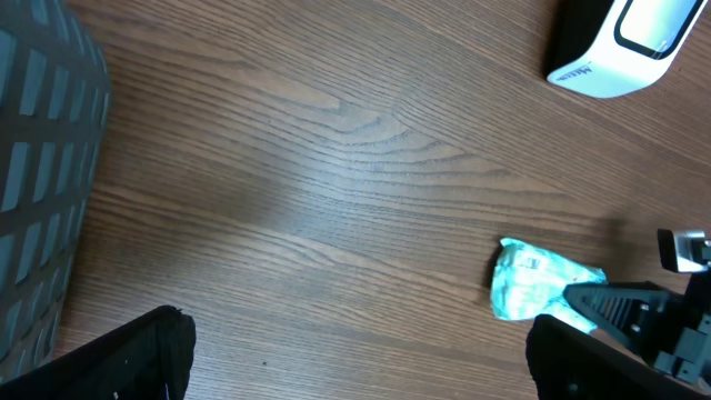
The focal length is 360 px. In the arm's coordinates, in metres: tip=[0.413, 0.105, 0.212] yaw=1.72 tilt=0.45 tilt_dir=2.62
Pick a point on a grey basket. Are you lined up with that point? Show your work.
Grey basket: pixel (56, 85)
Spot straight below the gripper: (280, 214)
Offset right in the picture ≈ -0.105 m
Offset up in the picture ≈ 0.075 m
Picture right, in the arm's axes = (cos(yaw), sin(yaw)) = (cos(1.72), sin(1.72)) = (-0.149, 0.989)
Picture up, in the arm's axes = (-sin(yaw), cos(yaw)) = (-0.989, -0.149)
Move = offset right × picture right + offset up × picture up = -0.105 × (-0.149, 0.989) + 0.075 × (-0.989, -0.149) = (-0.059, -0.115) m
Goal = tip + move = (0.413, 0.105) + (-0.059, -0.115) = (0.354, -0.010) m
Length of the move = √((-0.059)² + (-0.115)²) = 0.129 m
Lined up (within 0.02 m)? 0.129 ≥ 0.02, so no
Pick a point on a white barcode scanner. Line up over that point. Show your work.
White barcode scanner: pixel (620, 37)
Spot straight below the gripper: (280, 214)
Offset right in the picture ≈ 0.274 m
Offset up in the picture ≈ 0.151 m
Picture right, in the arm's axes = (cos(yaw), sin(yaw)) = (cos(1.72), sin(1.72)) = (-0.149, 0.989)
Picture up, in the arm's axes = (-sin(yaw), cos(yaw)) = (-0.989, -0.149)
Move = offset right × picture right + offset up × picture up = 0.274 × (-0.149, 0.989) + 0.151 × (-0.989, -0.149) = (-0.190, 0.248) m
Goal = tip + move = (0.413, 0.105) + (-0.190, 0.248) = (0.223, 0.353) m
Length of the move = √((-0.190)² + 0.248²) = 0.312 m
Already lined up (within 0.02 m)? 0.312 ≥ 0.02, so no
